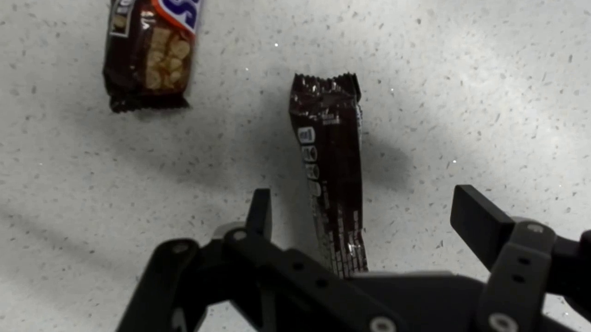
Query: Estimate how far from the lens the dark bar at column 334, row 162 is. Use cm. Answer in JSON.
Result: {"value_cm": 15.0}
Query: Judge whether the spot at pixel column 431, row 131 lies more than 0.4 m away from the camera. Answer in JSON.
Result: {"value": false}
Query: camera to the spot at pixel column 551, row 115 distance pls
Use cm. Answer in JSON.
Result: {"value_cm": 17.3}
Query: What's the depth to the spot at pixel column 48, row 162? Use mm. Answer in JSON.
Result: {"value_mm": 179}
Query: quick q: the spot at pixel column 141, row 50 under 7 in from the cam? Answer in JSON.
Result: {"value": true}
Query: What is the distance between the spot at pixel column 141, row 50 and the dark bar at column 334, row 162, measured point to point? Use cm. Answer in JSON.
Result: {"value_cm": 9.2}
